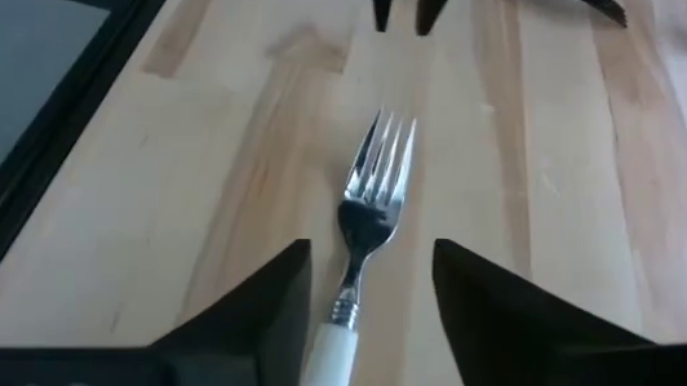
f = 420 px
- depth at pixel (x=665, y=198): 18.7 cm
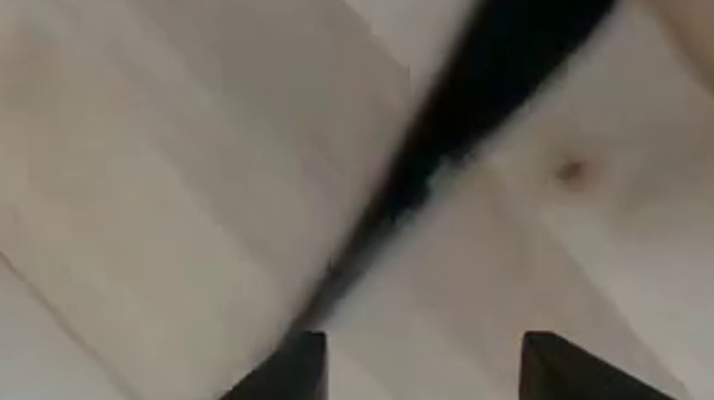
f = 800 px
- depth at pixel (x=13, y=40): 15.0 cm
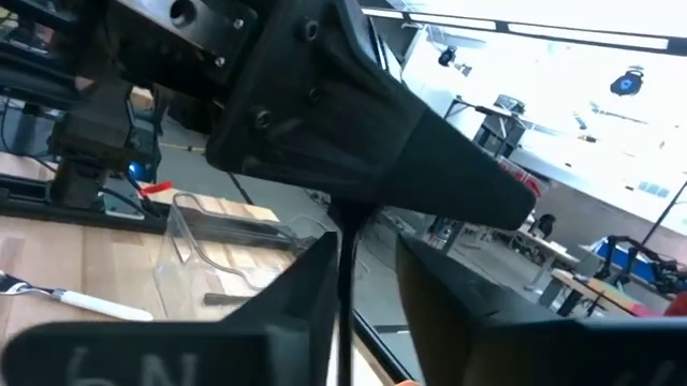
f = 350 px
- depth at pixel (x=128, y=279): 41.3 cm
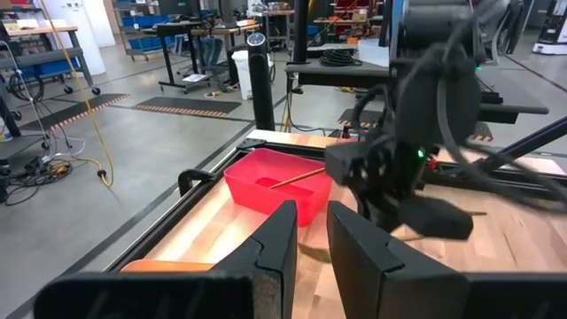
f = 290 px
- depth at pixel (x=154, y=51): 587.1 cm
